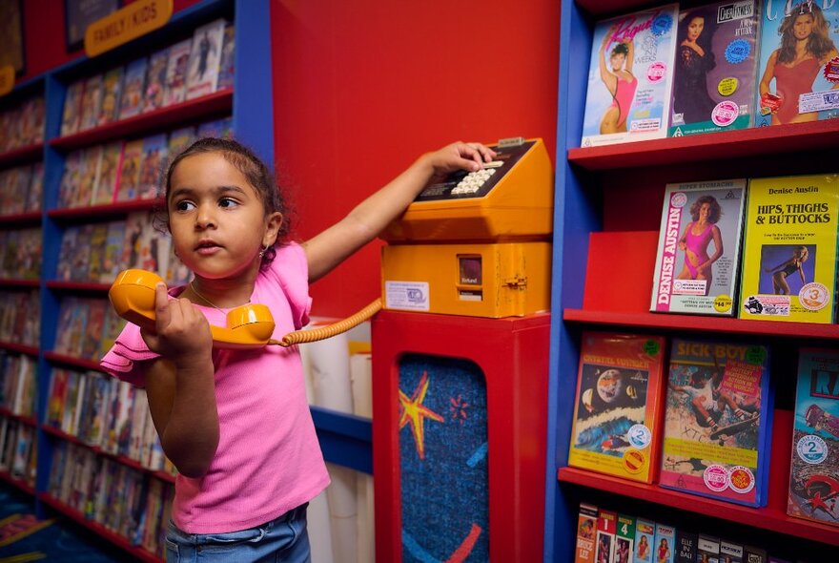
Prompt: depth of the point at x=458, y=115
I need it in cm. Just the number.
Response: 143.9

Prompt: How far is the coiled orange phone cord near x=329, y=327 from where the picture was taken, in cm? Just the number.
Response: 112.5

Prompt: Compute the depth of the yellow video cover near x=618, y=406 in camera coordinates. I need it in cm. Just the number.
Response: 113.7

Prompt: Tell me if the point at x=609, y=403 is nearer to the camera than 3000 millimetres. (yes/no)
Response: Yes

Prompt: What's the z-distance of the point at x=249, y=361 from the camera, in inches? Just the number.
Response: 38.8

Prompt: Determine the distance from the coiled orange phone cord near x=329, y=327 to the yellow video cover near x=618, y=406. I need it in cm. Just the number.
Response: 43.8

